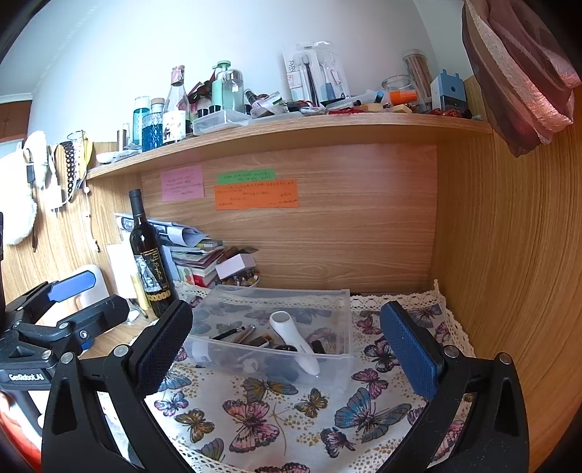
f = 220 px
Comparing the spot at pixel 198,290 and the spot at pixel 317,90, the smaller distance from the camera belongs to the spot at pixel 317,90.
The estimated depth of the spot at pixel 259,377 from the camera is 28.7 centimeters.
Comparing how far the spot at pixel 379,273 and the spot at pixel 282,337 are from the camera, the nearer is the spot at pixel 282,337.
